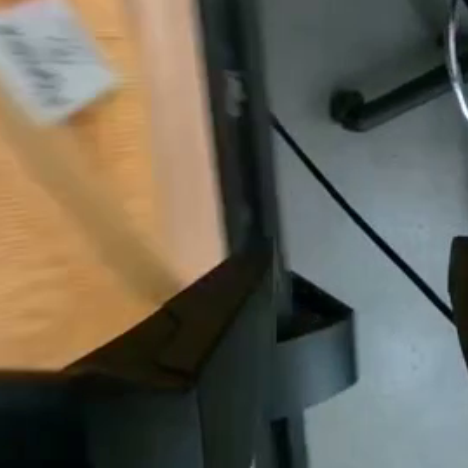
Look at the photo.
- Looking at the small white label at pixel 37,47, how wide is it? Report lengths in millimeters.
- 25 millimeters wide.
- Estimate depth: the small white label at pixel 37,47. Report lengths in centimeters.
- The depth is 15 centimeters.
